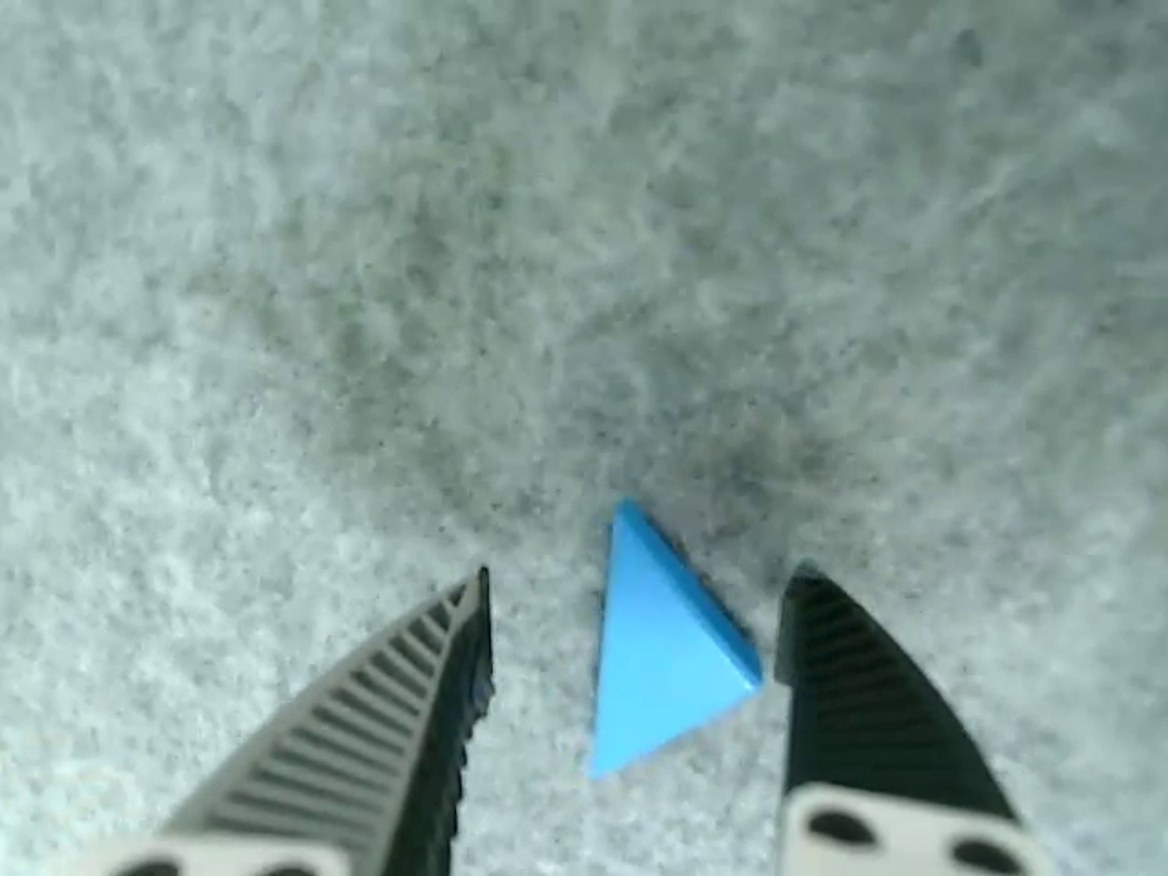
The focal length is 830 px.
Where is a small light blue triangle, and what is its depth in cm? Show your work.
Position in the image: (661, 654)
Edges: (601, 638), (757, 653)
Size in the image = sqrt((757 - 601)**2 + (653 - 638)**2) = 157 px
Actual size ~ 2.4 cm
Depth = focal length * actual size / size in the image = 830 * 2.4 / 157 = 12.7 cm
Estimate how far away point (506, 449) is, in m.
0.13
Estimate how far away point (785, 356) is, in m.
0.11
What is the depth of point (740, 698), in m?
0.13
